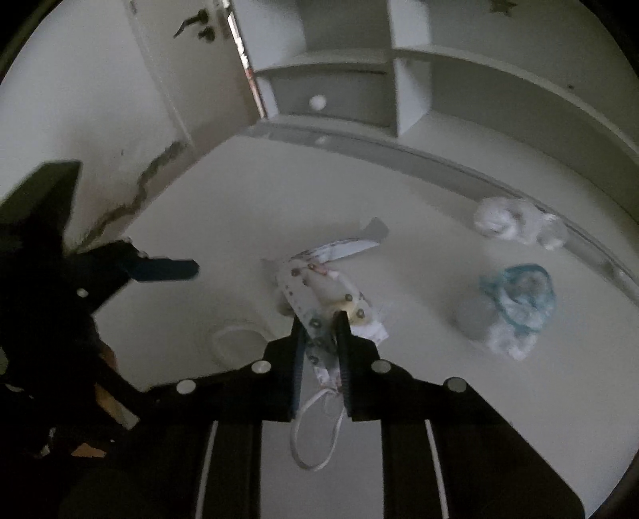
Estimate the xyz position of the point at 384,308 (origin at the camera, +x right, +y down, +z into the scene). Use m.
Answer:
(0.042, 0.031, 0.159)

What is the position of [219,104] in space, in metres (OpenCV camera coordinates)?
(-0.333, -0.514, 0.629)

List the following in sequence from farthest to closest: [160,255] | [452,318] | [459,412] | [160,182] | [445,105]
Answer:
1. [160,182]
2. [445,105]
3. [160,255]
4. [452,318]
5. [459,412]

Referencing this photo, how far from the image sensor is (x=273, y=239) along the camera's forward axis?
0.210m

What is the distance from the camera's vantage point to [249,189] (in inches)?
10.18

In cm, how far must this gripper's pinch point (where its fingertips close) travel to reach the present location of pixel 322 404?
5.0

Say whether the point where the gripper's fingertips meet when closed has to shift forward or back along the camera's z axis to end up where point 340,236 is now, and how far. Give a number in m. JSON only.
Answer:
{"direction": "forward", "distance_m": 0.070}

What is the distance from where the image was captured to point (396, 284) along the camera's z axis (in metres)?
0.168

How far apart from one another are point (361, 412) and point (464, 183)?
23.9cm

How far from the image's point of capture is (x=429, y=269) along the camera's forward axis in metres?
0.169

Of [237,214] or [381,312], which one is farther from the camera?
[237,214]

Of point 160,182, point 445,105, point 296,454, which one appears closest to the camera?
point 296,454

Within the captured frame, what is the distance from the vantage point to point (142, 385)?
147mm

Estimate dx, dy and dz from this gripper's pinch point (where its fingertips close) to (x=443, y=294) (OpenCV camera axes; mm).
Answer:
(85, -14, 27)

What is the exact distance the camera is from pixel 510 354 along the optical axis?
0.121m

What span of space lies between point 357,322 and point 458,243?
0.118 m

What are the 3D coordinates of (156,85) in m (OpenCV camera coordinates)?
(-0.715, -0.764, 0.663)

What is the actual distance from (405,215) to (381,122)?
0.175m

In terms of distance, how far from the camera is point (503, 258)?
16.1 centimetres

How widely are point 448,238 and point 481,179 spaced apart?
10.4 centimetres

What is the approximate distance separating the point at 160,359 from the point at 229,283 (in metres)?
0.092

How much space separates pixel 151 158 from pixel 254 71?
876 mm

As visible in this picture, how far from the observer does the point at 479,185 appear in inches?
8.21

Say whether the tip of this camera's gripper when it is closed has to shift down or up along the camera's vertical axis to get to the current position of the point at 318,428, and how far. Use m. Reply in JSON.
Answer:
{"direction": "down", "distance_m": 0.063}

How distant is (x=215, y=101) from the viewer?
0.627m

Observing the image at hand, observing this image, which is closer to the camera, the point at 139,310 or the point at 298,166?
the point at 139,310

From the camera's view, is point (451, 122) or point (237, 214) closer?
point (237, 214)
